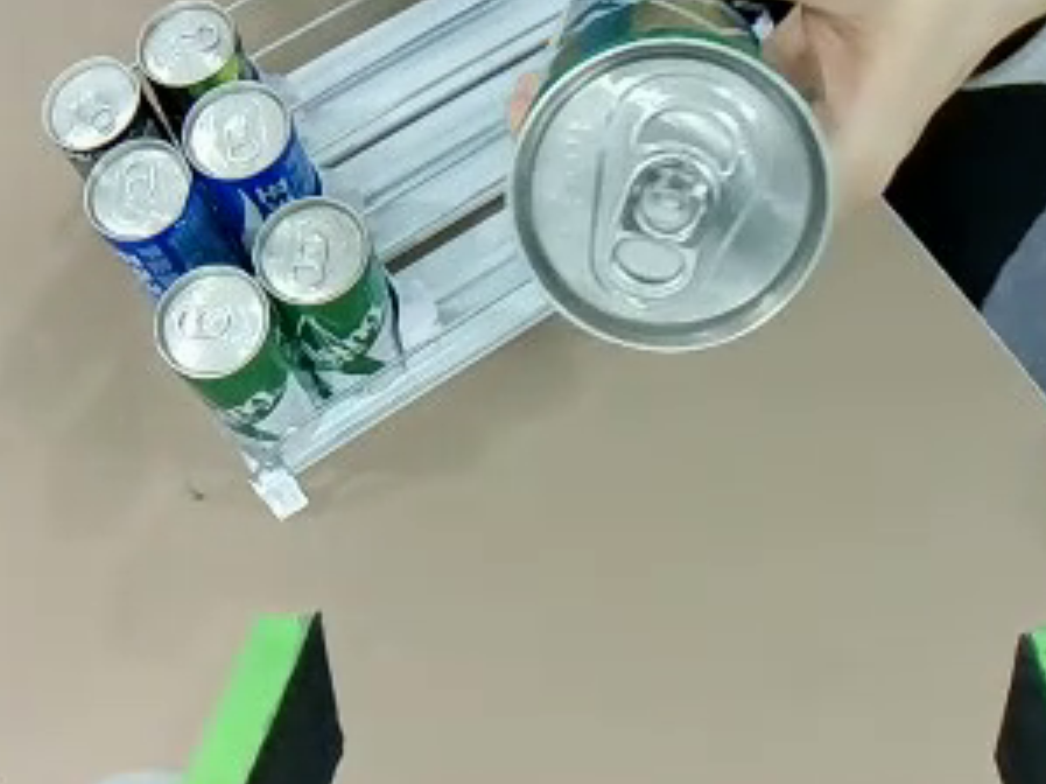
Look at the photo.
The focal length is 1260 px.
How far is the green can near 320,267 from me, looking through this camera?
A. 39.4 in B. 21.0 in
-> B.
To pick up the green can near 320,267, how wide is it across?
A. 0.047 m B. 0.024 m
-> A.
